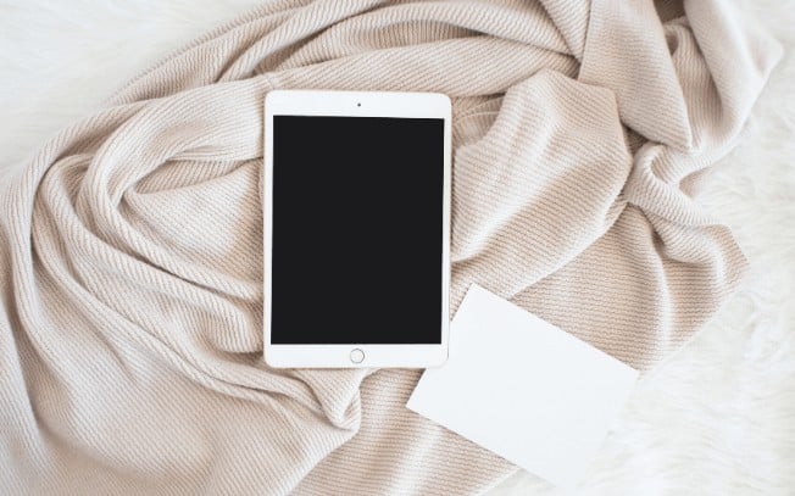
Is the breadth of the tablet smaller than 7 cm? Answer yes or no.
no
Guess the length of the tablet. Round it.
approx. 20 cm
